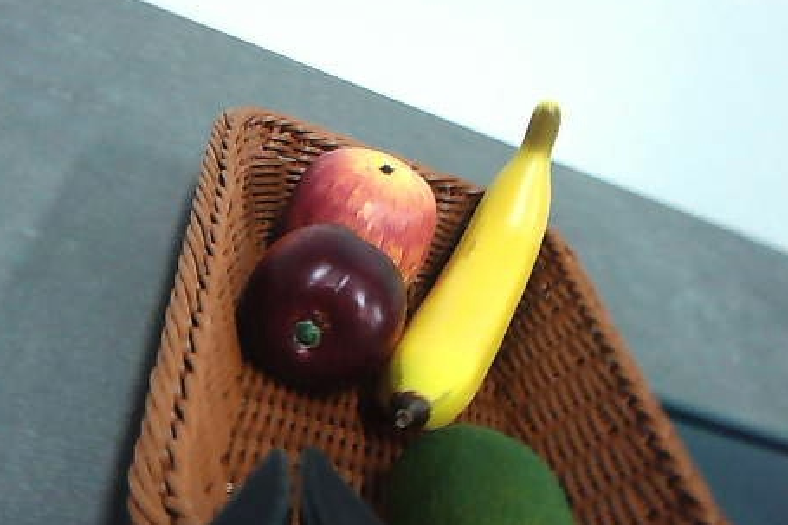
In the left-right direction, how far is the banana at pixel (442, 359) from the fingers in centimeters? Reply in plain English.
5.5 cm right, roughly.
Is the gripper going to be short of the dark maroon fruit at pixel (322, 304) even after moving 30 cm in the direction it points? (Y/N)
N
How much left-right adjustment before the fingers are lined up with the red apple at pixel (361, 187) in centimeters? Reply in plain English.
Should be 2.8 cm right.
Going 40 cm along the direction the fingers point: short of the red apple at pixel (361, 187) still? (Y/N)
N
Is the closest approach of the TCP's axis to the dark maroon fruit at pixel (322, 304) within 1.9 cm? (Y/N)
N
